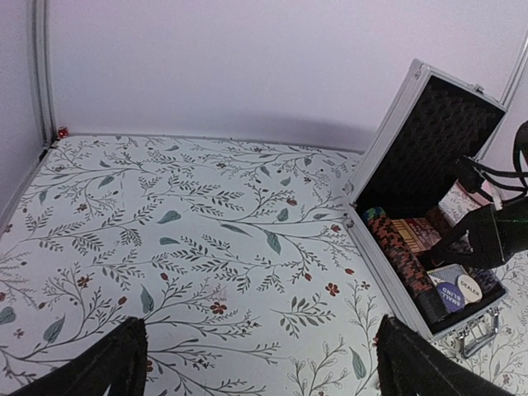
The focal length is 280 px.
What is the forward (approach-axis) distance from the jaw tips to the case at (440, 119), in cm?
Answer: 24.7
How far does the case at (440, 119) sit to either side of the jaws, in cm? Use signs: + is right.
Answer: 22.5
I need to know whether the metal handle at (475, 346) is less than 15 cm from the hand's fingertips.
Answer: No.
